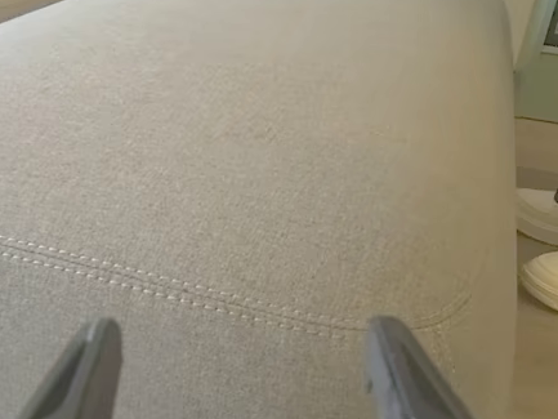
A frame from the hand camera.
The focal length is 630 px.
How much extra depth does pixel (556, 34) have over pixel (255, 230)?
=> 124 cm.
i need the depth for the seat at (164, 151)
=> 41 cm.
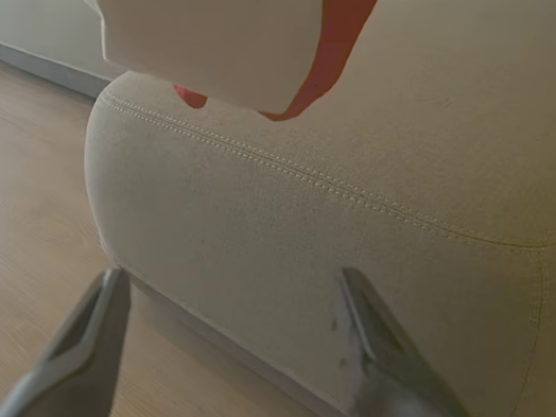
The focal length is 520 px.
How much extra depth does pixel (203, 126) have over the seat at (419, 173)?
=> 9 cm.
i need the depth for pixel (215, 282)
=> 56 cm.
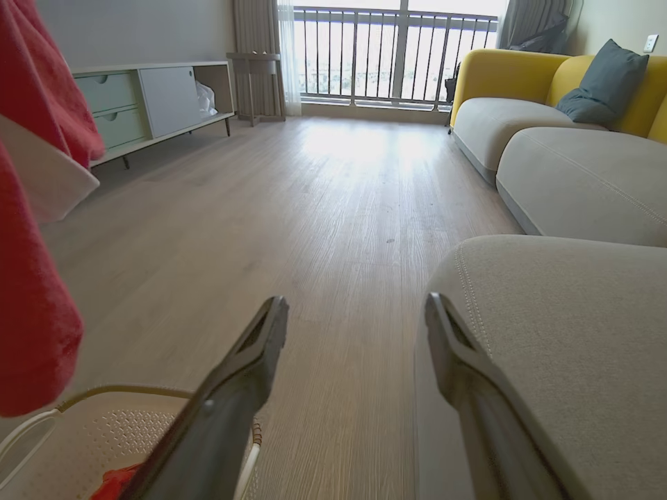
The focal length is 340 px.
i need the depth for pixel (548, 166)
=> 103 cm.
